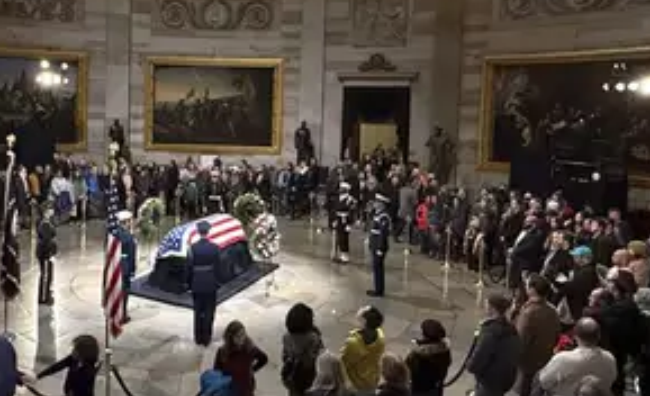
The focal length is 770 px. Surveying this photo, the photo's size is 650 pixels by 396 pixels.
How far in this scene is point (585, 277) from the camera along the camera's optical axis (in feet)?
30.8

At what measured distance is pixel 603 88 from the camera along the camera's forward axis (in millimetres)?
19325

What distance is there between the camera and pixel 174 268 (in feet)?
41.7

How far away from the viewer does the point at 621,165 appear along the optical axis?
18.2 m

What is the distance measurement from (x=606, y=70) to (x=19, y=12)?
639 inches

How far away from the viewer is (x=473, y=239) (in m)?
15.6

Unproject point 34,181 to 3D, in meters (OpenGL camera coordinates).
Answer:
(-6.95, 0.40, -17.61)

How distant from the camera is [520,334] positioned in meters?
7.74

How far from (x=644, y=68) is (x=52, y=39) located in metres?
16.2

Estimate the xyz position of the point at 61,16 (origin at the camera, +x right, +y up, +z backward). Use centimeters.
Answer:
(-825, 569, -2312)

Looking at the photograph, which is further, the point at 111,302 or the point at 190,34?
the point at 190,34

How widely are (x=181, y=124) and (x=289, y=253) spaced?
32.1ft

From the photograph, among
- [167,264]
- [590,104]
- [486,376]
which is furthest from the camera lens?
[590,104]

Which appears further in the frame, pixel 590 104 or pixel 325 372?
pixel 590 104

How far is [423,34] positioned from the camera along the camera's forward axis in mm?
23572

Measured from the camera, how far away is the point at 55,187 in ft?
59.1

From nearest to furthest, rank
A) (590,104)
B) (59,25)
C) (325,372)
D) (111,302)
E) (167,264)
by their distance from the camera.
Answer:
(325,372) → (111,302) → (167,264) → (590,104) → (59,25)

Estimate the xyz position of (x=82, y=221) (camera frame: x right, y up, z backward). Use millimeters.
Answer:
(-6243, -610, -19059)

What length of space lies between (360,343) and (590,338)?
69.6 inches

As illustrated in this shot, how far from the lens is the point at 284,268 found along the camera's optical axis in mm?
14889

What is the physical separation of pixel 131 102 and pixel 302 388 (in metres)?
19.3

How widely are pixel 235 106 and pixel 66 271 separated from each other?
12153 mm

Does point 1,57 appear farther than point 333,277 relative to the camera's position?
Yes
